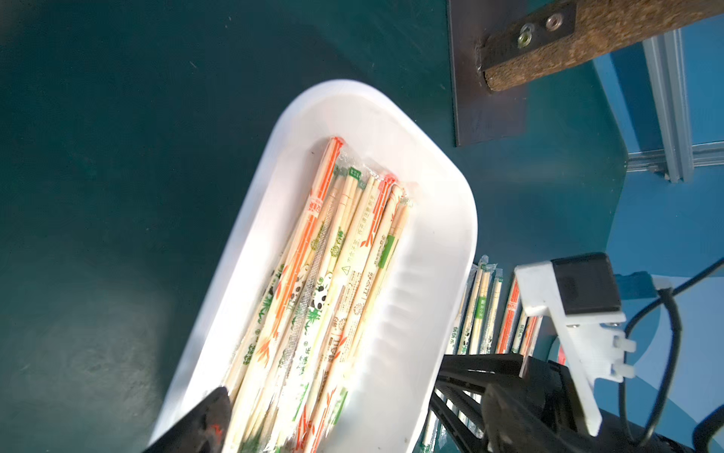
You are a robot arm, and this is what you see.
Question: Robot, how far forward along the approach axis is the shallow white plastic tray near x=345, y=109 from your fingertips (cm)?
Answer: ~9.9 cm

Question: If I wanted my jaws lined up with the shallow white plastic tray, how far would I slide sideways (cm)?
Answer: left 0.7 cm

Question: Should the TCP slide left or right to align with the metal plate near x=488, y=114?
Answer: right

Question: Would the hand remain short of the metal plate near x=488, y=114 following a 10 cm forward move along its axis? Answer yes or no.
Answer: yes

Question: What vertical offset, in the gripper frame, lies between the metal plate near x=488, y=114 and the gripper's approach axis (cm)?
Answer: up 7.5 cm

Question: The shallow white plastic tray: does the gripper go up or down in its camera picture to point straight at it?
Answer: up

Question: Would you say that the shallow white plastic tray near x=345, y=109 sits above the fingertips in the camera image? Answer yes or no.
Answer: yes

